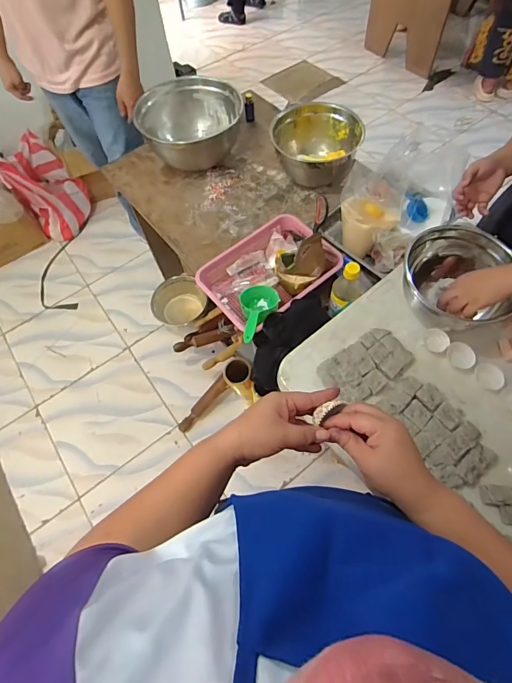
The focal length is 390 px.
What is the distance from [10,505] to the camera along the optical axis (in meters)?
1.404

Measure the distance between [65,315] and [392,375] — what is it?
1517mm

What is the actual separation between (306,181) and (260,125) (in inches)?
15.51

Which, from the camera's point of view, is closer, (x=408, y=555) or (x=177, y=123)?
(x=408, y=555)

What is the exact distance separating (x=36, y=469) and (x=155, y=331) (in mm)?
662

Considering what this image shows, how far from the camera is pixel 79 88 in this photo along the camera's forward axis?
3.975 feet

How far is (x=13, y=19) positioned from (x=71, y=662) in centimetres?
148.3

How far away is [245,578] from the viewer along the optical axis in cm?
26.4

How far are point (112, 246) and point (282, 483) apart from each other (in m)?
1.571

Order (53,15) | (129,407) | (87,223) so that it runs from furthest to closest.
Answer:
(87,223)
(129,407)
(53,15)

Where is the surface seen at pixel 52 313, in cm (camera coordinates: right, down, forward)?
(-91.9, -14.0, 176.1)

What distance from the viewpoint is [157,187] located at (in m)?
1.174

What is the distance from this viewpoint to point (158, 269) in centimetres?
175.5

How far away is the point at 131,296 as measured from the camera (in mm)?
1752

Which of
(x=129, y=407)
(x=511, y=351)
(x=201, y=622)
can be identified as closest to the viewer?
(x=201, y=622)

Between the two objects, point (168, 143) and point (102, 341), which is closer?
point (168, 143)

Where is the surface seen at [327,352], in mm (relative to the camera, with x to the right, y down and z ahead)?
(143, 16, 789)

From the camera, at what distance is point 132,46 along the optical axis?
3.659ft

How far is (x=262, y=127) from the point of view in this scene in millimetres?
1297

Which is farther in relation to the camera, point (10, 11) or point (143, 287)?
point (143, 287)

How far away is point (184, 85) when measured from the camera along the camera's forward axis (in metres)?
1.082

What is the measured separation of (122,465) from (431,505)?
1.250 metres

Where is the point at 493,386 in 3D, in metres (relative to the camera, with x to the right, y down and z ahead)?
(0.443, 0.079, 0.738)
